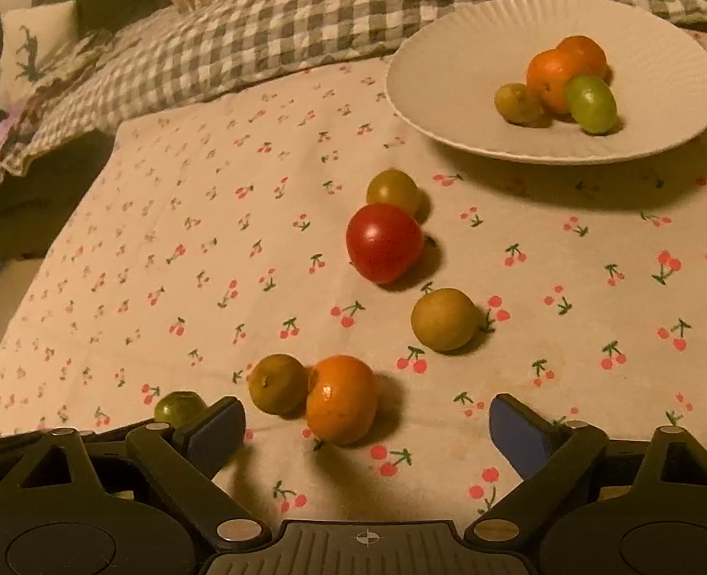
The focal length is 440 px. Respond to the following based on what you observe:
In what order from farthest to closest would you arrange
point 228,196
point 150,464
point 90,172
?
point 90,172 → point 228,196 → point 150,464

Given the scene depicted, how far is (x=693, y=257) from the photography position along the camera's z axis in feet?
0.524

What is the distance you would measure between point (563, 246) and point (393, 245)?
0.081 meters

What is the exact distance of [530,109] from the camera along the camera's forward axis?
222 millimetres

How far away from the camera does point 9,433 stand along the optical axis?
26.9cm

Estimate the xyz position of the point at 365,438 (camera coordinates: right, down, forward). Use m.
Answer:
(0.005, 0.063, 0.176)

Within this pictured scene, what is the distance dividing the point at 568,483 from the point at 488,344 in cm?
11.6

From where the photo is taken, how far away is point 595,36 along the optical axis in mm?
244

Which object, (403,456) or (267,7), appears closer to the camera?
(403,456)

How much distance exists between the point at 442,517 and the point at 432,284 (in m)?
0.107

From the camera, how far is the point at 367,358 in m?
0.198

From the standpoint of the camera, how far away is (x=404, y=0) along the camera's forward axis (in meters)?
0.329

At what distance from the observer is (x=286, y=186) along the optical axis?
283 mm

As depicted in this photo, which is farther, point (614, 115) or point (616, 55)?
point (616, 55)

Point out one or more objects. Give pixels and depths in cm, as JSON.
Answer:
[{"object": "yellow-green fruit", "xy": [394, 191], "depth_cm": 22.4}, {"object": "white plate", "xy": [663, 66], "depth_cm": 20.2}, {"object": "brown fruit", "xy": [444, 318], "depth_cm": 17.4}, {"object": "red tomato", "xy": [384, 241], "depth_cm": 19.9}, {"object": "yellow-brown fruit", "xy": [278, 382], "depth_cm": 18.3}]

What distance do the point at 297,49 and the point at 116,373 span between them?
32.1cm

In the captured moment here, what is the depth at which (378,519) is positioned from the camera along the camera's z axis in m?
0.154

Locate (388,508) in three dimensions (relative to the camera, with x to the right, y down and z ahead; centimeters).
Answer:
(1.3, 8.6, 15.5)
